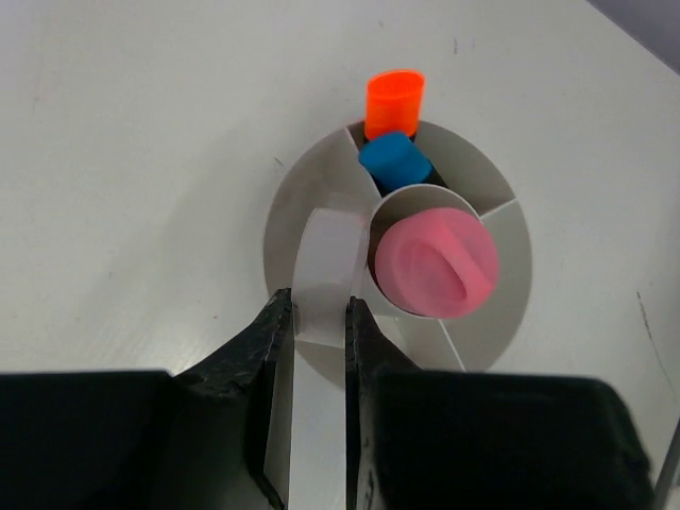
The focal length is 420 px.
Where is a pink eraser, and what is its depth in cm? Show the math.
Position in the image: (438, 268)
Opposite edges: (375, 263), (498, 263)
Apparent span = 498 - 375 = 123 px
Physical span ~ 4.7 cm
Depth = focal length * physical span / apparent span = 420 * 4.7 / 123 = 16.0 cm
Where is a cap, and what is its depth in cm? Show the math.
Position in the image: (393, 90)
Opposite edges: (392, 131), (396, 70)
Apparent span = sqrt((396 - 392)**2 + (131 - 70)**2) = 61 px
Physical span ~ 2.8 cm
Depth = focal length * physical span / apparent span = 420 * 2.8 / 61 = 19.3 cm
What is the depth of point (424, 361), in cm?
23.5
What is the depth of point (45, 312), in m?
0.254
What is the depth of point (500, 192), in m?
0.236
